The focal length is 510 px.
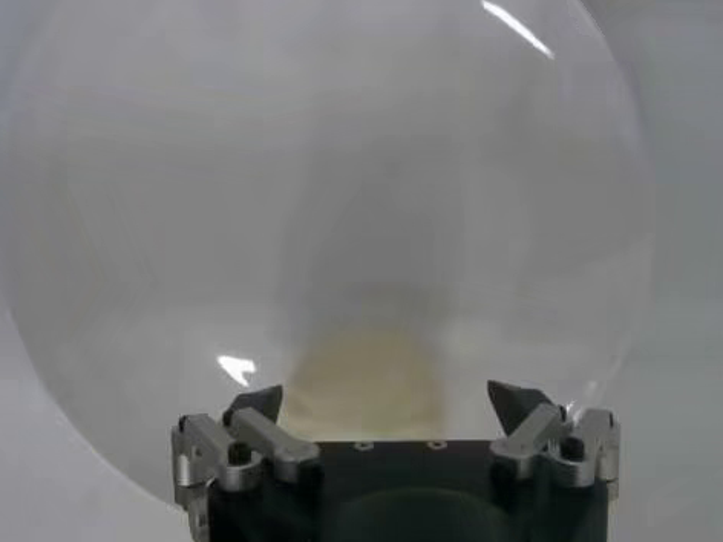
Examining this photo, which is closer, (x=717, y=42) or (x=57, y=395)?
(x=57, y=395)

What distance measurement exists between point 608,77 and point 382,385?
0.636 feet

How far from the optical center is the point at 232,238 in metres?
0.254

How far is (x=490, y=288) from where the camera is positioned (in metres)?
0.268

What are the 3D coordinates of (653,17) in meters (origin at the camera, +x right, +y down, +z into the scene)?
(0.157, -0.136, 0.270)

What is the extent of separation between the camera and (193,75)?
24.1 cm

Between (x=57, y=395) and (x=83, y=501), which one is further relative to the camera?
(x=83, y=501)

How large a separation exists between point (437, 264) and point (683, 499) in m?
0.219

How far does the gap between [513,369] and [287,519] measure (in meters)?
0.176

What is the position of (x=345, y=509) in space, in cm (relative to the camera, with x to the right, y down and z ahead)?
(-0.4, 6.3, 13.1)

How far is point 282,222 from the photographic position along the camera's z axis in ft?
0.839

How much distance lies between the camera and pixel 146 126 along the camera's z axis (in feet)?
0.792

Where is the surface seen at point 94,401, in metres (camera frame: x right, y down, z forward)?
(-0.128, 0.063, 0.241)

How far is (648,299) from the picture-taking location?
28.3 centimetres

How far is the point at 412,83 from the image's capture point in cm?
25.3

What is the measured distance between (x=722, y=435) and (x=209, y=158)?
33.8cm

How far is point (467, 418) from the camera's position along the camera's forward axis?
275mm

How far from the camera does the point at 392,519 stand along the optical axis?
0.125m

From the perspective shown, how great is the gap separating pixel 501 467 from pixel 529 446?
0.011 m

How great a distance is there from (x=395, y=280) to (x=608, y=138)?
0.131 metres
